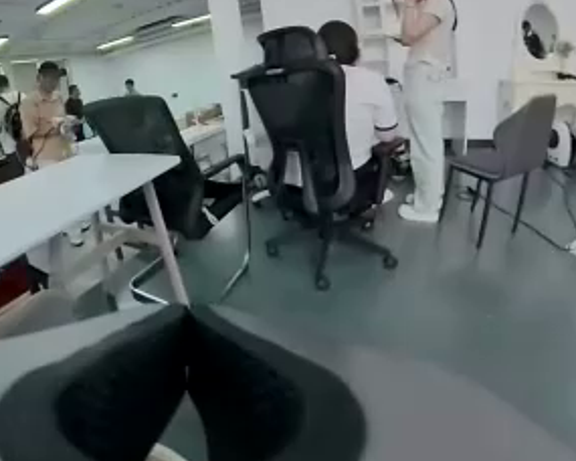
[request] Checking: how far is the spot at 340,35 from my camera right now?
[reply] Somewhere near 48.6 inches.
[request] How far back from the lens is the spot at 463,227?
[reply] I'd estimate 79.3 inches.
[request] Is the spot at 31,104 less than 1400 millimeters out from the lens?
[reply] No
